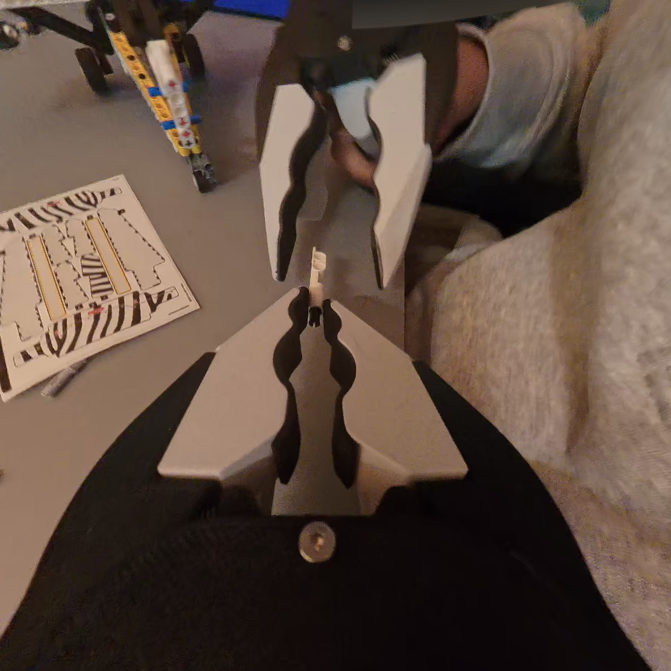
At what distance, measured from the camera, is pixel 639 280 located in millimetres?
115

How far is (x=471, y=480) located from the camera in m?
0.065

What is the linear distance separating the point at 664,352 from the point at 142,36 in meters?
0.315

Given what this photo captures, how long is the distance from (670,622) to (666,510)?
2.9 centimetres

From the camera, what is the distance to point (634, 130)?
0.428 feet

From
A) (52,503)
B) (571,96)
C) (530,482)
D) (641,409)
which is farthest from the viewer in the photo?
(571,96)

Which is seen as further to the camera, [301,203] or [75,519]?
[301,203]

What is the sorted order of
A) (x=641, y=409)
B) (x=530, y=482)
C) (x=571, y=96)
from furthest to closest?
(x=571, y=96)
(x=641, y=409)
(x=530, y=482)

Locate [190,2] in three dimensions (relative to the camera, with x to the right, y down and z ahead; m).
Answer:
(-0.113, -0.258, 0.231)

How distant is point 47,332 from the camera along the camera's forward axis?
0.555 feet

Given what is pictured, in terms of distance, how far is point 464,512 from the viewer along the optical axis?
6.0 cm

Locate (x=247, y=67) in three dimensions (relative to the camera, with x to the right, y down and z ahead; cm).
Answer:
(-9.4, -28.3, 31.9)

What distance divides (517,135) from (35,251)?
13.73 inches

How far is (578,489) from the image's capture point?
120mm

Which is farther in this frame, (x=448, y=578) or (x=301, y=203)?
(x=301, y=203)

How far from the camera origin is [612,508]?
109 millimetres

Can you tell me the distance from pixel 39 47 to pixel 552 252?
0.510 m

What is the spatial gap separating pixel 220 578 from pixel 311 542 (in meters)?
0.014

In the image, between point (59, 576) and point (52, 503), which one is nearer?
point (59, 576)

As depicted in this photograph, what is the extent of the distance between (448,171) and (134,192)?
278 millimetres

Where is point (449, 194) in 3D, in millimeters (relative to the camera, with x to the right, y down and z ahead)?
(121, -152, 340)

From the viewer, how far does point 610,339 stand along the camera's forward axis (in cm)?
11.9

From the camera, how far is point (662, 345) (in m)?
0.107
